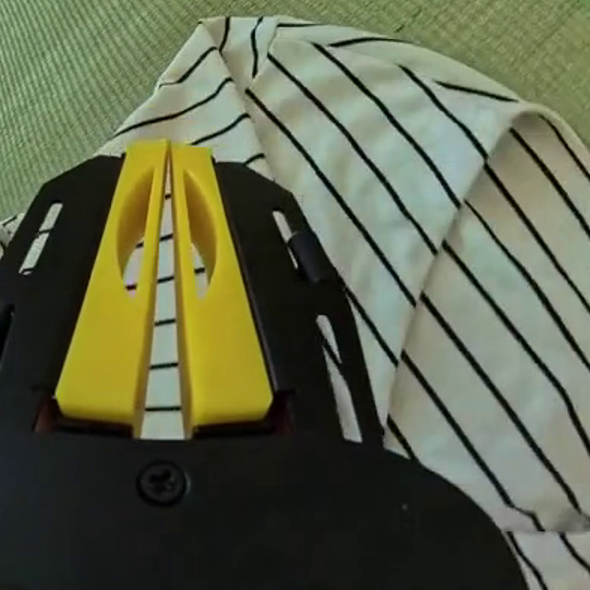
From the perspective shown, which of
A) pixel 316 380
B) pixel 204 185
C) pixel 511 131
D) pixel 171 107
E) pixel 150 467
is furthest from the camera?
pixel 171 107

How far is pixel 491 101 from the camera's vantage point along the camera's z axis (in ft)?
0.598

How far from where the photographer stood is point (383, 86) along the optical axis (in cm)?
20.1

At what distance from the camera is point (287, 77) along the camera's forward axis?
8.33 inches

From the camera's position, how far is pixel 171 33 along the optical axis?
23.7 cm

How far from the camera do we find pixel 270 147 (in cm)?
21.8

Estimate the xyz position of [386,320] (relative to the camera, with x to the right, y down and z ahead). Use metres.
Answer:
(0.044, 0.013, 0.207)

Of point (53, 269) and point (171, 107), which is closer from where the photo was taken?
point (53, 269)

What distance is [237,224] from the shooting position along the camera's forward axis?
90 mm

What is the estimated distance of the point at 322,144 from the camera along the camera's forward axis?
21.1 centimetres

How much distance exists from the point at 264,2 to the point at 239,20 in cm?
2.4

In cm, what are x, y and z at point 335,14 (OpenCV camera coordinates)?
(3.3, -15.8, 21.1)

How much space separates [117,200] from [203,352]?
41 millimetres

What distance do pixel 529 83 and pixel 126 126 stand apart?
0.773 ft

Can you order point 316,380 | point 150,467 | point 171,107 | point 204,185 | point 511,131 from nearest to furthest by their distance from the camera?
point 150,467 < point 316,380 < point 204,185 < point 511,131 < point 171,107

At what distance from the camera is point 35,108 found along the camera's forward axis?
0.271 metres

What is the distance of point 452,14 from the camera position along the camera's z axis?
19.5 cm

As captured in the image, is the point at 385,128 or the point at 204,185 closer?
the point at 204,185

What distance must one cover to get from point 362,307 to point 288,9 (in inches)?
7.04

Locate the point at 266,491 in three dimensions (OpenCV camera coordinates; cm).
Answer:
(-0.2, 2.7, 5.6)

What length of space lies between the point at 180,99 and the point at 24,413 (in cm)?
22.2

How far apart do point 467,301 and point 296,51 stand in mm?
157

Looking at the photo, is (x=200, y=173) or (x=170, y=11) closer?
(x=200, y=173)
